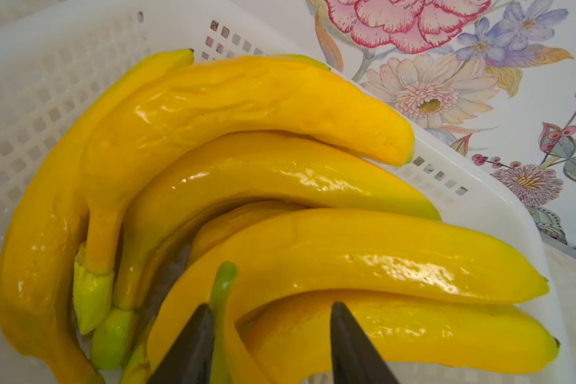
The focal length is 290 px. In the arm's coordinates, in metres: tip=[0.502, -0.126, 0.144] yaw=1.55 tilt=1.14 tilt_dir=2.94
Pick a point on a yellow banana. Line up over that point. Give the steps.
Yellow banana: pixel (488, 338)
Going straight down, the gripper lands at: (203, 354)
Offset right in the picture ~ 0.116 m
Offset up in the picture ~ 0.000 m
Picture right, in the arm's axes = (cos(yaw), sin(yaw)) = (cos(1.55), sin(1.55)) = (0.021, 1.000)
Picture up, in the arm's axes = (-sin(yaw), cos(yaw)) = (-1.000, 0.021)
Move = offset right * picture right + offset up * picture up = 0.116 * (0.021, 1.000) + 0.000 * (-1.000, 0.021) = (0.002, 0.116) m
Goal = tip + move = (0.502, -0.126) + (0.002, 0.116) = (0.504, -0.010) m
Length of the move = sqrt(0.002**2 + 0.116**2) = 0.116 m
Lined up to begin with (within 0.02 m)? 0.116 >= 0.02, so no
